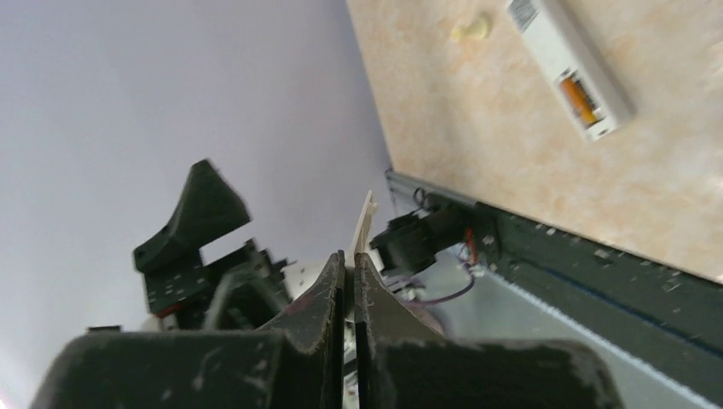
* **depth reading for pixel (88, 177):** 701 millimetres
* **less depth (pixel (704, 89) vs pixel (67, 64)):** Pixel (704, 89)
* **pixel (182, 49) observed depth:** 701 millimetres
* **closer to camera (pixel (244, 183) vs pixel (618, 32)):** Pixel (618, 32)
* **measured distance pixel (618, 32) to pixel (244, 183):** 689 millimetres
